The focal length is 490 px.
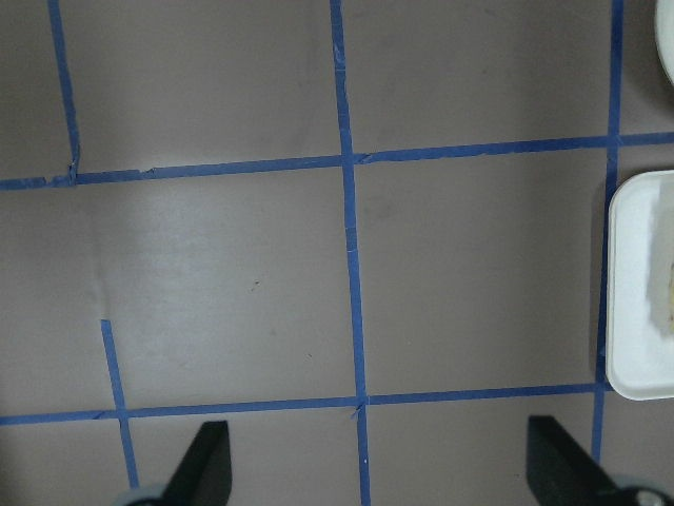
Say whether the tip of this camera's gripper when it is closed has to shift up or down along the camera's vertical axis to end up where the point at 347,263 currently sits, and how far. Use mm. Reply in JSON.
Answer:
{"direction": "up", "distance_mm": 50}

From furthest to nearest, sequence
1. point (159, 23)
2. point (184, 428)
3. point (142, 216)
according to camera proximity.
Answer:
point (184, 428) → point (142, 216) → point (159, 23)

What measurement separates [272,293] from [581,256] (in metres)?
0.294

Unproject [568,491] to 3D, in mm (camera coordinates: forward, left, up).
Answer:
(119, -56, -58)

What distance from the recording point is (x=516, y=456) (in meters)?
0.504

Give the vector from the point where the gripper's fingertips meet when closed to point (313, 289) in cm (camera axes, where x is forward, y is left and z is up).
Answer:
(30.8, 3.6, 2.5)

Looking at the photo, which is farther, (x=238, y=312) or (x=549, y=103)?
(x=238, y=312)

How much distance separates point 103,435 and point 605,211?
1.776ft

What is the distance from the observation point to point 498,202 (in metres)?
0.448

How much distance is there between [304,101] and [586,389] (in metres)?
0.390

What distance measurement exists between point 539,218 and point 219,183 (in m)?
0.296

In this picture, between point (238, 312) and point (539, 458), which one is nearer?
point (539, 458)

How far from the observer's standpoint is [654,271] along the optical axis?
456mm

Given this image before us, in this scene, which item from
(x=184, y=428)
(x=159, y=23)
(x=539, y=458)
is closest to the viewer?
(x=539, y=458)

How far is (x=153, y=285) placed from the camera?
1.540 ft

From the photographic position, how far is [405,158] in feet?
1.446

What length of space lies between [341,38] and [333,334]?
0.270m

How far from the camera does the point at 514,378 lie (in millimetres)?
486

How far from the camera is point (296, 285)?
1.536 ft

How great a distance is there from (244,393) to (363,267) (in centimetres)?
17.7

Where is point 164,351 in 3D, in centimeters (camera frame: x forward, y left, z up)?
(48.4, 17.2, -9.6)

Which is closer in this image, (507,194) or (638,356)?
(507,194)

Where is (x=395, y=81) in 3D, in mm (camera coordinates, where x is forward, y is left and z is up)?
(426, -50, 151)

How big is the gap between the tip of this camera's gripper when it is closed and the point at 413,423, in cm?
36.2

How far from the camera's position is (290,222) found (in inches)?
17.91

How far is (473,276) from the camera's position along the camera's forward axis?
0.464m

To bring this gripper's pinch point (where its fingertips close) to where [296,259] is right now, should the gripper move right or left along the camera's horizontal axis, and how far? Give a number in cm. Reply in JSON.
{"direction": "left", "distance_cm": 5.2}
